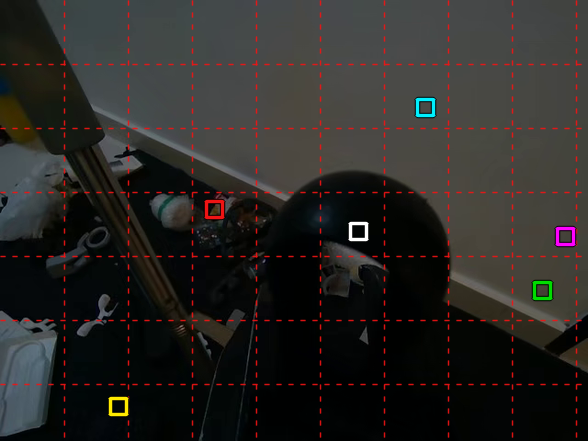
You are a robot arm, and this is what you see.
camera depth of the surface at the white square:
61 millimetres
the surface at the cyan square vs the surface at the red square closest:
the surface at the cyan square
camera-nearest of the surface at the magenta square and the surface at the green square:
the surface at the magenta square
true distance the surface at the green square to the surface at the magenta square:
119 millimetres
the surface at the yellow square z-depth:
586 millimetres
